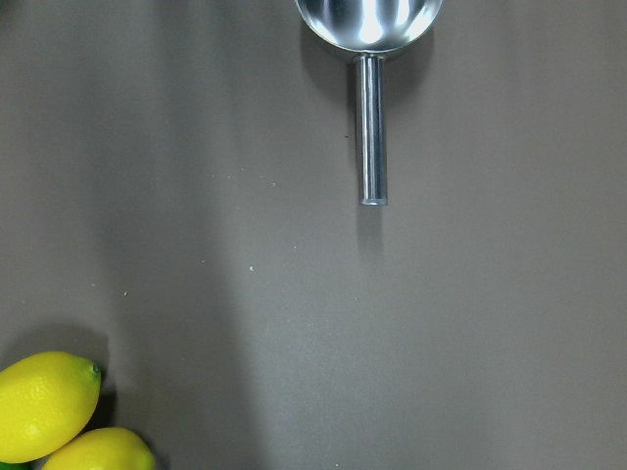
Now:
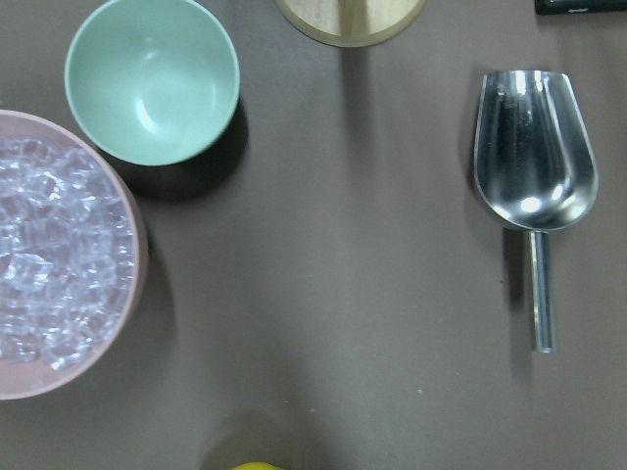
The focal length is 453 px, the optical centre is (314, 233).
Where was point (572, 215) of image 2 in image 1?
[414, 33]
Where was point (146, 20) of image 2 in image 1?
out of view
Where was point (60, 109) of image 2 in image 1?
out of view
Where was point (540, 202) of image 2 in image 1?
[383, 28]
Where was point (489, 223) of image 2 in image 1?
[331, 67]
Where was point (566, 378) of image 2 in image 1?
[422, 249]
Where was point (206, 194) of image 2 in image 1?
out of view
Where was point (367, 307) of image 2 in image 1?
[186, 170]
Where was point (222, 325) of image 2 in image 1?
[11, 194]
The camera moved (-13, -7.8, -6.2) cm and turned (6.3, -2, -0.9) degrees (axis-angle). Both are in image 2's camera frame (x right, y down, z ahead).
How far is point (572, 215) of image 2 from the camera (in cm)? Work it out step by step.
Match in image 1: (414, 33)
Lens distortion: small
Corrected for the turn = (414, 33) rotated by (-6.3, 2, 0.9) degrees = (429, 90)
Parallax in x = 429 - 572 = -143 px
Pixels from centre = 429 - 314 = 115 px
Depth = (focal length * move right - pixels from centre * move ahead) / parallax = (453 * (-13) - 115 * (-6.2)) / (-143) = (-5889 - (-713)) / (-143) = -5176 / (-143) = 36.2 cm
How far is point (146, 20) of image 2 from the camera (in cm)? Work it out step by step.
Match in image 1: out of view, so can't triangulate
Depth by eye ≈ 36.7 cm
